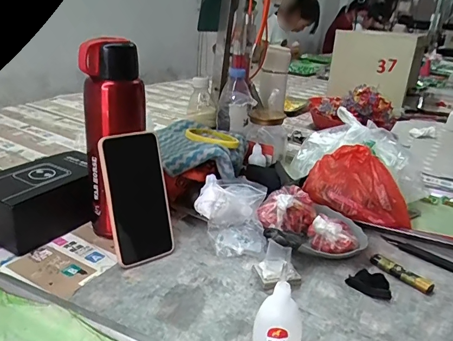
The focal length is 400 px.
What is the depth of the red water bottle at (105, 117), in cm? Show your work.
Endpoints: (93, 38), (111, 237)
True span ≈ 26.5 cm
Span in the image = √((111 - 93)² + (237 - 38)²) = 200 px
Depth = focal length × true span / span in the image = 400 × 26.5 / 200 = 53.0 cm
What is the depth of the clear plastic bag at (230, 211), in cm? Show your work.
Endpoints: (231, 179), (231, 257)
True span ≈ 11.2 cm
Span in the image = 257 - 179 = 78 px
Depth = focal length × true span / span in the image = 400 × 11.2 / 78 = 57.4 cm
